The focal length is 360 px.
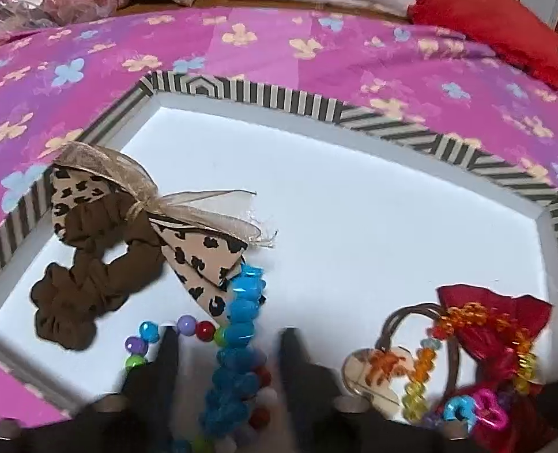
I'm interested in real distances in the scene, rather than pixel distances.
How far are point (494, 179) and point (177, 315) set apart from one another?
9.04 inches

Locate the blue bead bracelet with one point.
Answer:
(235, 356)

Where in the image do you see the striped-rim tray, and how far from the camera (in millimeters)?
(399, 128), 226 millimeters

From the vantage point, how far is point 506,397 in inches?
4.96

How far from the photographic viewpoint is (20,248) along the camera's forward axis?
0.529 ft

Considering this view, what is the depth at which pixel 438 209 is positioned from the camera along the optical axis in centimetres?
22.4

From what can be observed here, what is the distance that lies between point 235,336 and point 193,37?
376 mm

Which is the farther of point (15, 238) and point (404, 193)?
point (404, 193)

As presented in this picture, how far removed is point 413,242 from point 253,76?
0.699 ft

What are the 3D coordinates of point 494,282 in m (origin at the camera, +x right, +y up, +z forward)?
(0.137, -0.032, 0.193)

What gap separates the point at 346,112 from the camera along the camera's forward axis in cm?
23.2

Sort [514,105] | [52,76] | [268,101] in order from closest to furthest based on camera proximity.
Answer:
[268,101] < [52,76] < [514,105]

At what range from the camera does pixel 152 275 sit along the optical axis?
0.175 m

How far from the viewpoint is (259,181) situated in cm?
22.5

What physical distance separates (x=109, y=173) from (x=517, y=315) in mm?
233

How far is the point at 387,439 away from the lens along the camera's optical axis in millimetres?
66

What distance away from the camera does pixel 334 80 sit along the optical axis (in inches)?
12.20

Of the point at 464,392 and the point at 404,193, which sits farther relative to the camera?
the point at 404,193

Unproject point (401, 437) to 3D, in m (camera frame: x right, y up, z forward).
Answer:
(0.030, -0.047, 0.067)
